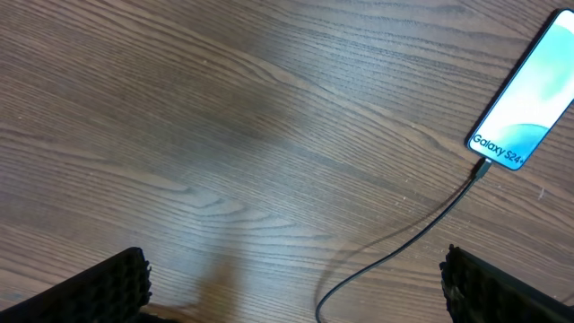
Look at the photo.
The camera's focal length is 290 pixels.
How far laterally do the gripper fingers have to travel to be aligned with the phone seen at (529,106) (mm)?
Right 261 millimeters.
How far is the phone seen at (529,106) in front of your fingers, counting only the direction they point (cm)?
Approximately 23.5 centimeters.
